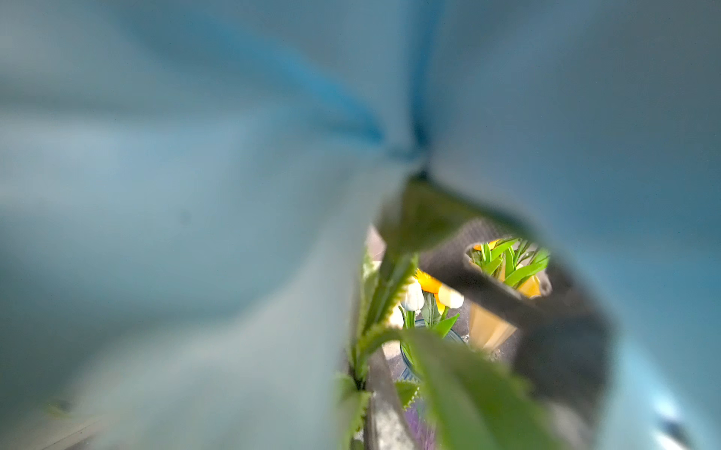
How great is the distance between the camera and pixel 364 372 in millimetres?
82

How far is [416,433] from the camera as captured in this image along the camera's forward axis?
0.16 metres

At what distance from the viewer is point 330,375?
86 mm

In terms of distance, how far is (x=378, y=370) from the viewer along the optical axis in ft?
0.26

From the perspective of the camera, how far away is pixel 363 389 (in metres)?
0.08
